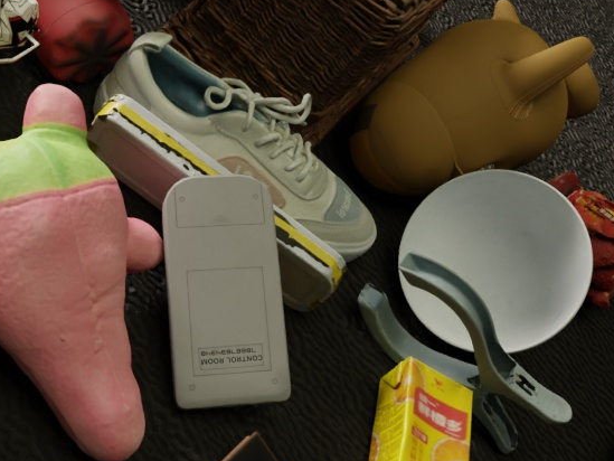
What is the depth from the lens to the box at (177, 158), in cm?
73.0
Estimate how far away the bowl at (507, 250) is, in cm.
80.7
